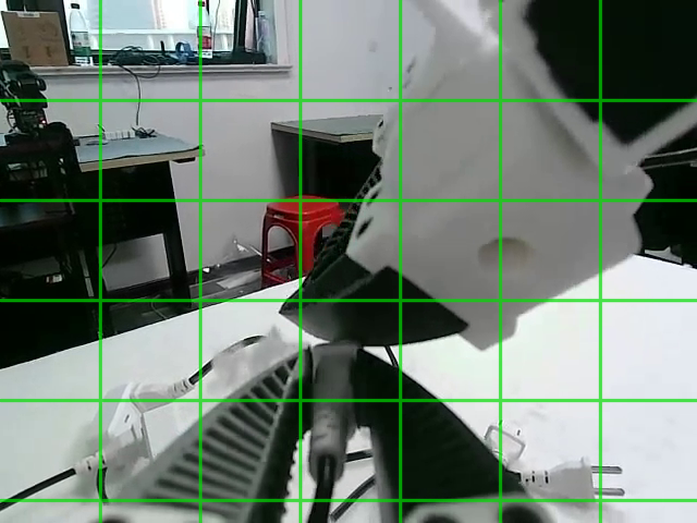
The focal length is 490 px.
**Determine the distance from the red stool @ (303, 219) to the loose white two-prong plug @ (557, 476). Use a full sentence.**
The distance of the red stool @ (303, 219) from the loose white two-prong plug @ (557, 476) is about 1.72 metres.

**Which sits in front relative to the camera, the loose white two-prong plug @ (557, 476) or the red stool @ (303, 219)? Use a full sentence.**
In the depth comparison of the loose white two-prong plug @ (557, 476) and the red stool @ (303, 219), the closer one is the loose white two-prong plug.

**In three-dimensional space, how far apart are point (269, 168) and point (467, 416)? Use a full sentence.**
Between point (269, 168) and point (467, 416), the distance is 2.02 metres.

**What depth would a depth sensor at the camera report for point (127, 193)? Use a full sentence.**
Point (127, 193) appears at a camera distance of 1.58 metres.

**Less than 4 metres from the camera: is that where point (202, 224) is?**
yes

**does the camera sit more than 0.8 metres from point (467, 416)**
no

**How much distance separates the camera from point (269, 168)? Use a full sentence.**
Seen from the camera, point (269, 168) lies at a depth of 2.24 metres.

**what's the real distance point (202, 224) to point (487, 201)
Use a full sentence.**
Going straight from point (202, 224) to point (487, 201) covers 2.15 metres.

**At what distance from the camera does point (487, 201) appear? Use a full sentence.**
Measured from the camera, point (487, 201) is 0.10 metres away.

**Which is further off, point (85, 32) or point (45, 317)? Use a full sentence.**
Of point (85, 32) and point (45, 317), the camera is farther from point (85, 32).

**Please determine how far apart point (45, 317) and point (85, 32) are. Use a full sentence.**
The direct distance between point (45, 317) and point (85, 32) works out to 1.09 metres.

